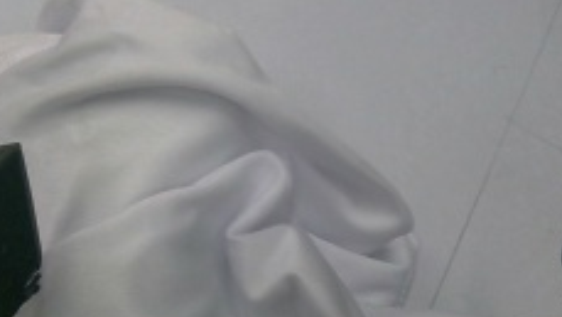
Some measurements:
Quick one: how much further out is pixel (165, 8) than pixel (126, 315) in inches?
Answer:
Along the optical axis, pixel (165, 8) is offset behind pixel (126, 315) by 1.1 inches.
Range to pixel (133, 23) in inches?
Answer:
The range from the camera to pixel (133, 23) is 4.5 inches.
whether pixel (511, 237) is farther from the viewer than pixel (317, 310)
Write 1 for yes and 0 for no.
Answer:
1
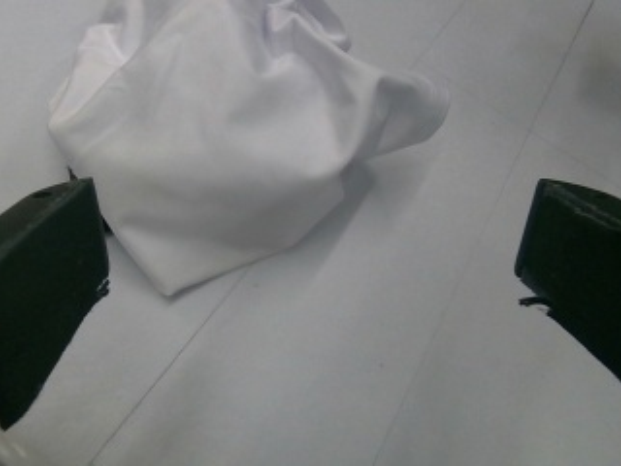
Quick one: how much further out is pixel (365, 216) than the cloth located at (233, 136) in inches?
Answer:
Along the optical axis, pixel (365, 216) is offset behind the cloth located at (233, 136) by 2.6 inches.
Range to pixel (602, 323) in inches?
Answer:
The range from the camera to pixel (602, 323) is 3.0 inches.
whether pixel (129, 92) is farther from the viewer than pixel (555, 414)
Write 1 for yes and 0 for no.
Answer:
0
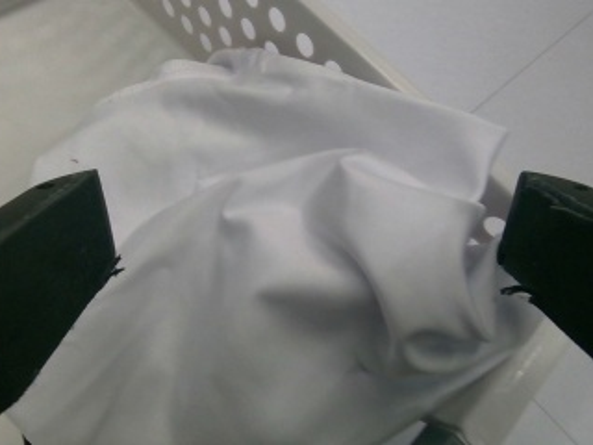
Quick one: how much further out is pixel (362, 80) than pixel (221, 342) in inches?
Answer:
Along the optical axis, pixel (362, 80) is offset behind pixel (221, 342) by 1.2 inches.
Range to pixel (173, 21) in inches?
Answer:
The range from the camera to pixel (173, 21) is 8.3 inches.
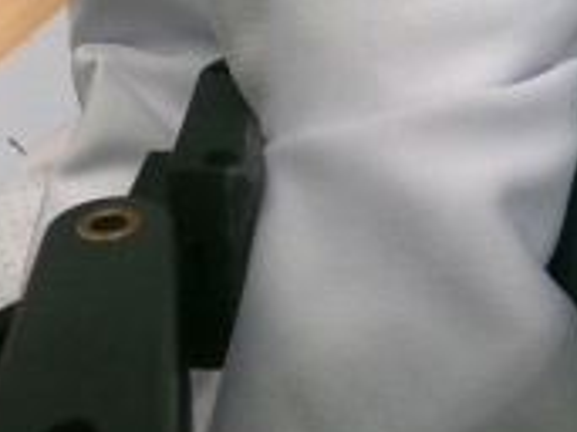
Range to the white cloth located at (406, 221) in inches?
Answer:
The range from the camera to the white cloth located at (406, 221) is 3.2 inches.
